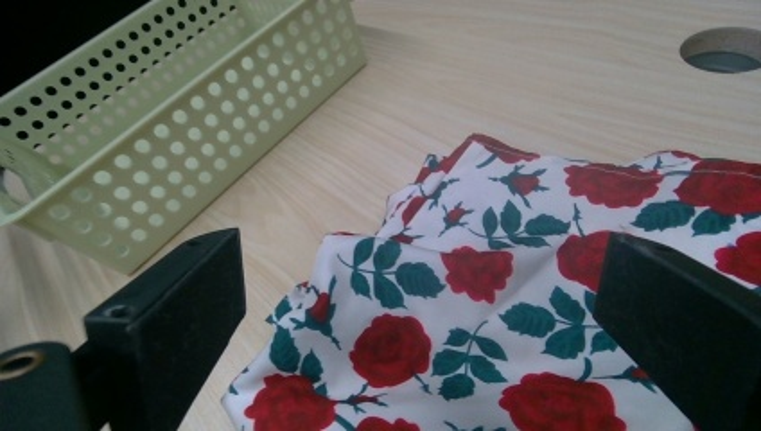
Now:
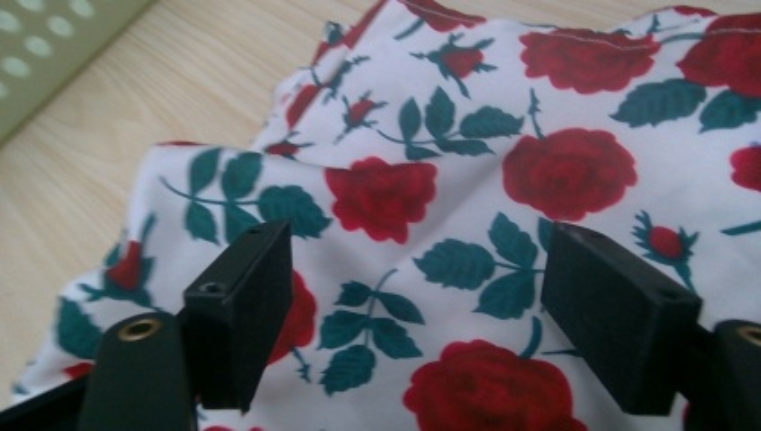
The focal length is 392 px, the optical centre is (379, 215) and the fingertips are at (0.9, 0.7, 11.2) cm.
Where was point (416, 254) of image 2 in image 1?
[501, 311]
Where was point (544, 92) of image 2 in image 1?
[583, 206]
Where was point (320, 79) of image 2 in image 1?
[425, 193]
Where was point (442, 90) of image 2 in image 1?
[511, 203]
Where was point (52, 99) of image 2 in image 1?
[218, 198]
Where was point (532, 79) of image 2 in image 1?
[574, 197]
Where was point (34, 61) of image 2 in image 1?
[215, 173]
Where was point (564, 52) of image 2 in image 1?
[596, 180]
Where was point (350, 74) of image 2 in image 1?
[446, 190]
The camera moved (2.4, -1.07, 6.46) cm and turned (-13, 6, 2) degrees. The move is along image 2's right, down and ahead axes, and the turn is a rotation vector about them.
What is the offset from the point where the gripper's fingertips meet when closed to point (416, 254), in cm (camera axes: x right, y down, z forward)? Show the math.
Match in image 1: (501, 311)
Lens distortion: small
With the camera's turn undone = (501, 311) rotated by (13, -6, -2) degrees = (456, 216)
Disparity in x = 456 - 416 = 40 px
Pixels from centre = 456 - 379 = 77 px
Depth = (focal length × move right - pixels from centre × move ahead) / disparity = (392 × 2.4 - 77 × 6.46) / 40 = (940.8 - 497.42) / 40 = 443.38 / 40 = 11.1 cm
Right of the camera = (x - centre x) × depth / focal length = (416 - 379) × 11.1 / 392 = 1.0 cm
Down from the camera = (y - centre y) × depth / focal length = (254 - 215) × 11.1 / 392 = 1.1 cm
From the fingertips = (right, down, depth) - fingertips = (1.0, 1.1, 11.1) - (0.9, 0.7, 11.2) = (0.1, 0.4, -0.1) cm
Between the fingers? yes
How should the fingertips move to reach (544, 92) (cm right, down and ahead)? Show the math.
Match in image 1: (583, 206)
Lens distortion: small
With the camera's turn undone = (583, 206) rotated by (13, -6, -2) degrees = (537, 111)
Disparity in y = 111 - 92 = 19 px
Pixels from centre = 111 - 215 = -104 px
Depth = (focal length × move down - pixels from centre × move ahead) / disparity = (392 × (-1.07) - (-104) × 6.46) / 19 = (-419.44 - (-671.84)) / 19 = 252.4 / 19 = 13.3 cm
Right of the camera = (x - centre x) × depth / focal length = (544 - 379) × 13.3 / 392 = 5.6 cm
Down from the camera = (y - centre y) × depth / focal length = (92 - 215) × 13.3 / 392 = -4.2 cm
From the fingertips = (right, down, depth) - fingertips = (5.6, -4.2, 13.3) - (0.9, 0.7, 11.2) = (4.7, -4.9, 2.1) cm
Between the fingers? no
